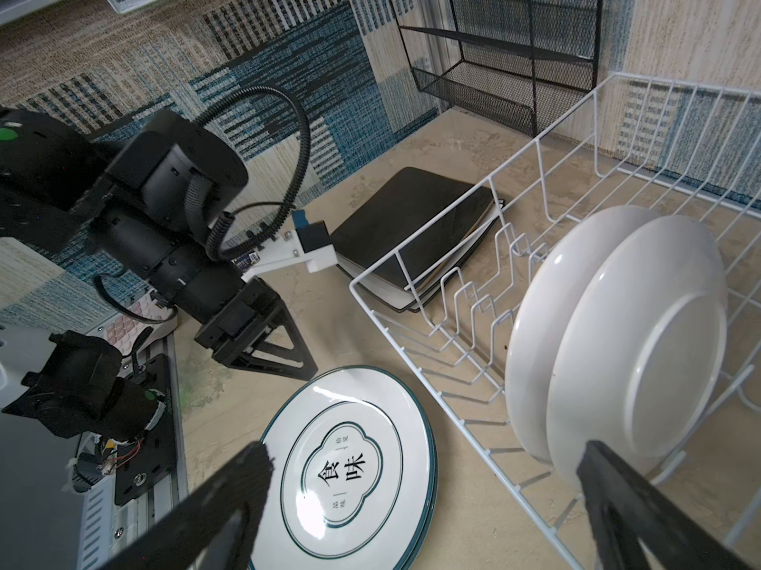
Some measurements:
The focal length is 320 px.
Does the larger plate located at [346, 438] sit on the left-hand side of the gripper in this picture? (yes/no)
yes
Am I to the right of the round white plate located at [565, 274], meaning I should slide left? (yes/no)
no
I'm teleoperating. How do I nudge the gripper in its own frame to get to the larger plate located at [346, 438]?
left: 8.2 centimetres, down: 21.0 centimetres, forward: 17.7 centimetres
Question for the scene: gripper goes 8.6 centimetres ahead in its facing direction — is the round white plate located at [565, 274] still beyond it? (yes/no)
yes
